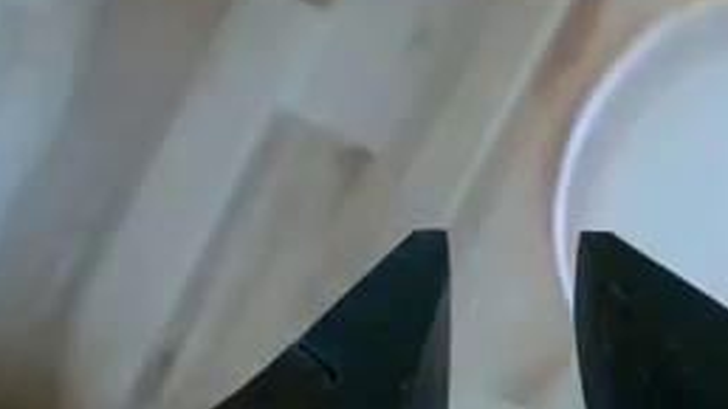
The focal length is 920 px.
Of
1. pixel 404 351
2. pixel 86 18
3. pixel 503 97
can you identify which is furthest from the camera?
pixel 503 97

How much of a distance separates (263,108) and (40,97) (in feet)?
0.257

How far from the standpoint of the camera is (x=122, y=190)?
1.136ft

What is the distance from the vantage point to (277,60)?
34.5 centimetres

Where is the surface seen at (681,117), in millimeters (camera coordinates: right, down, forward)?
(142, -39, 397)

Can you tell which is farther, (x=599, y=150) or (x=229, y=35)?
(x=599, y=150)

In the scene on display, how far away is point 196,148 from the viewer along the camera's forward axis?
0.348 m

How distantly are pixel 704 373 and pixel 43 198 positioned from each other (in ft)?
0.999

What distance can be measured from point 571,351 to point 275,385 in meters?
0.370

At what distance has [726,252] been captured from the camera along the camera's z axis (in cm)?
42.8

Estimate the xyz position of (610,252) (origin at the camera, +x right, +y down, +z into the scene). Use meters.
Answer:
(0.027, 0.005, 0.098)

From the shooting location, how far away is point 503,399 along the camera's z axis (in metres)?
0.420

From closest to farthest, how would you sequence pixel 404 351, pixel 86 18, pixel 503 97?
pixel 404 351 → pixel 86 18 → pixel 503 97

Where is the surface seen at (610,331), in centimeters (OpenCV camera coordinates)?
(2.4, 1.2, 8.7)

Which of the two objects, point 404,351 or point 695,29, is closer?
point 404,351

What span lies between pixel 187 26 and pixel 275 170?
6.4 centimetres

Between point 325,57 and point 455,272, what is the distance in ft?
0.359

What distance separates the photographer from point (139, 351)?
1.208ft

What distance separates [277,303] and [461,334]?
83 millimetres

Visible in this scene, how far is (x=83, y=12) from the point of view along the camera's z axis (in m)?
0.322

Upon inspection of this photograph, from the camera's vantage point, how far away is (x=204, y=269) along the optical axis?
36.4 centimetres

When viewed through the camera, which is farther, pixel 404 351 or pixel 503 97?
pixel 503 97

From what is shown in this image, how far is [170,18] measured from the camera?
33.0 centimetres
